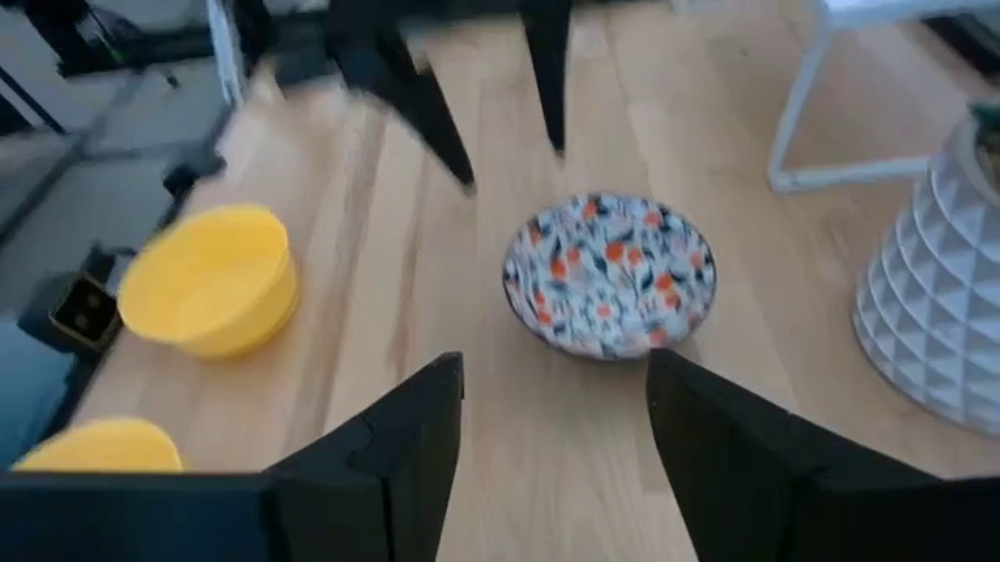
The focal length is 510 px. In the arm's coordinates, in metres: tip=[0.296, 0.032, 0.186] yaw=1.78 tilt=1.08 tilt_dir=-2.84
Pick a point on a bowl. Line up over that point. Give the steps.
Bowl: at (610, 263)
Spot straight below the gripper: below the picture
Error right in the picture ≈ 0.034 m
Error up in the picture ≈ 0.166 m
Picture right, in the arm's axes = (cos(yaw), sin(yaw)) = (cos(1.78), sin(1.78)) = (-0.208, 0.978)
Picture up, in the arm's axes = (-sin(yaw), cos(yaw)) = (-0.978, -0.208)
Move = error right · picture right + error up · picture up = 0.034 · (-0.208, 0.978) + 0.166 · (-0.978, -0.208) = (-0.169, -0.001) m
Target = tip + move = (0.296, 0.032) + (-0.169, -0.001) = (0.127, 0.031) m
Length of the move = √((-0.169)² + (-0.001)²) = 0.169 m
Lined up to begin with (within 0.02 m)? 0.169 ≥ 0.02, so no
